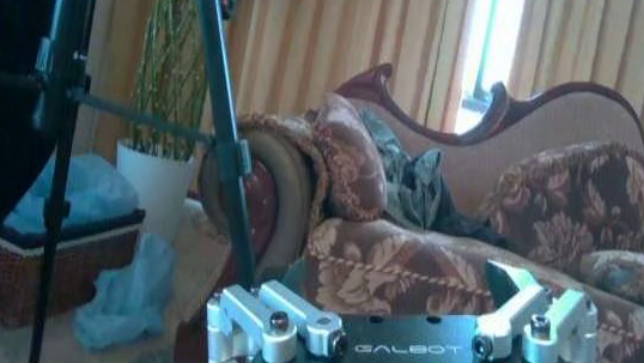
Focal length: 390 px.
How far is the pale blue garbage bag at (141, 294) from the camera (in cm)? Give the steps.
True span: about 22.7 cm
Edges: (96, 286), (167, 300)
Span in the image = sqrt((167 - 96)^2 + (300 - 286)^2) = 72 px
Distance from the camera = focal length * true span / span in the image = 390 * 22.7 / 72 = 123.0 cm
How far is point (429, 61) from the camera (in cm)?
244.3
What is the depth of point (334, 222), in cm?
109.6
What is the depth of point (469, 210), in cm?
183.4
